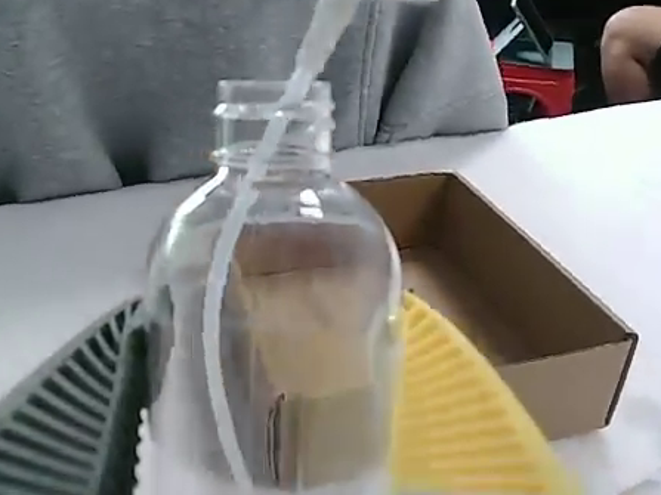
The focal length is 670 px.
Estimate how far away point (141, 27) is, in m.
0.42
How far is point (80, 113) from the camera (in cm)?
44.8
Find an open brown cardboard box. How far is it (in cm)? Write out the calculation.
Position in the image: (507, 285)
Opposite edges: (397, 177), (615, 410)
Size in the image = √((615 - 397)² + (410 - 177)²) = 319 px
Real size ≈ 16.1 cm
Depth = focal length · real size / size in the image = 670 · 16.1 / 319 = 33.8 cm
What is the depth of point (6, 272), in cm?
40.5
